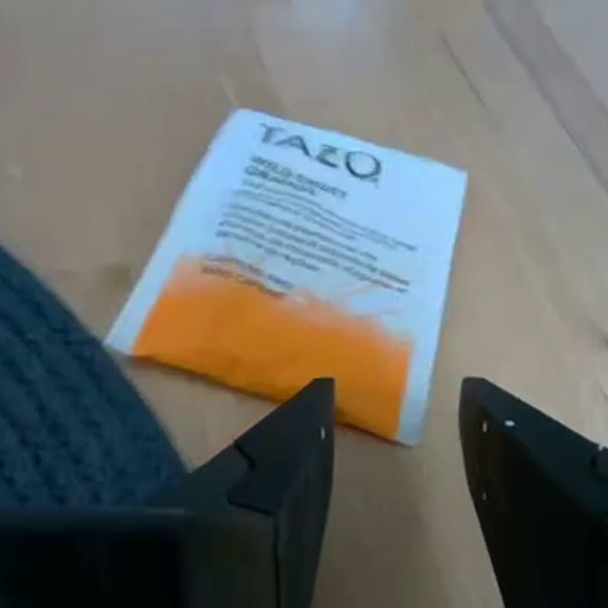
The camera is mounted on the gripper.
the tea packet distance from fingertips: 0.04m
